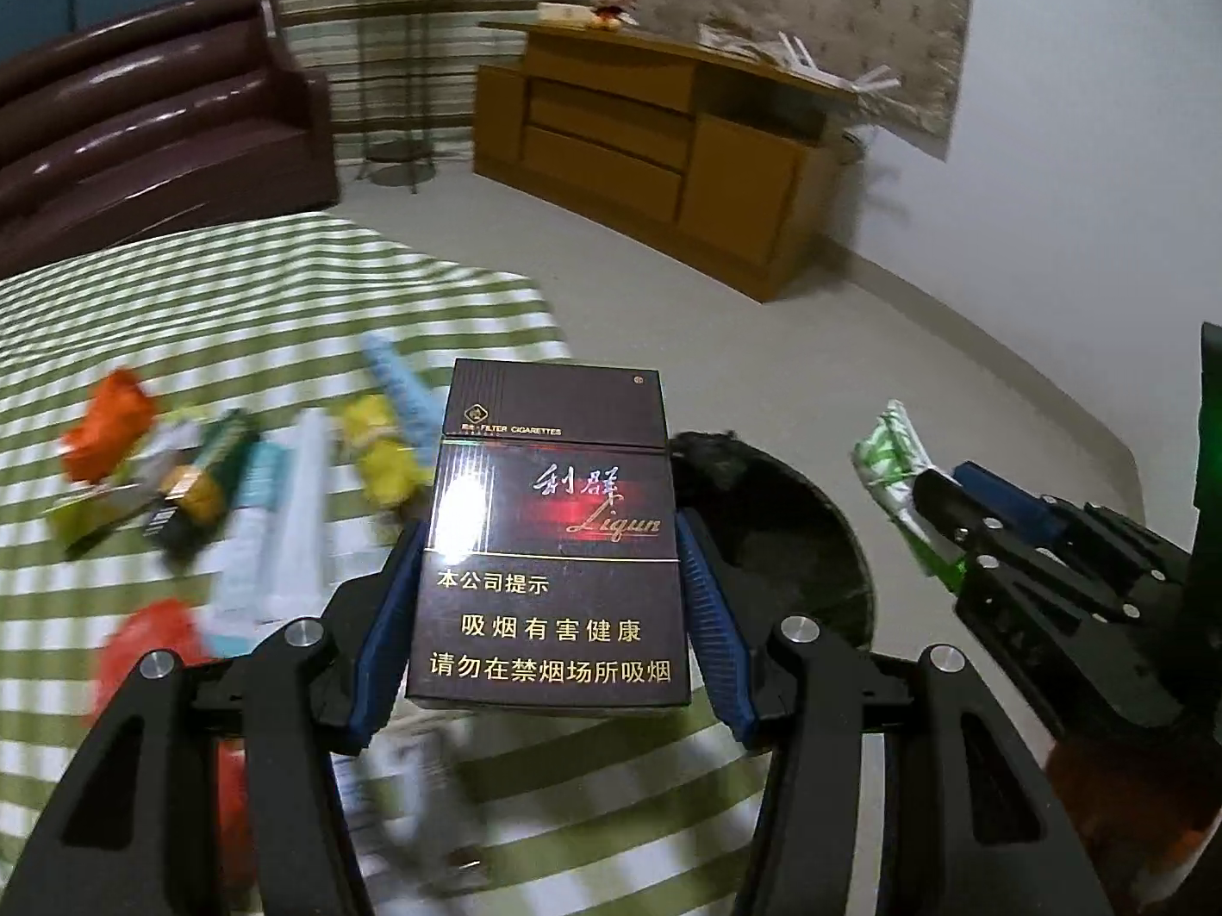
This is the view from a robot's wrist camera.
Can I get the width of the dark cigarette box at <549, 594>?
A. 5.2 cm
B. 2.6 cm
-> A
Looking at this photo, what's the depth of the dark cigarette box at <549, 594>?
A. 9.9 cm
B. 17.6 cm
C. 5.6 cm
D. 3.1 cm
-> A
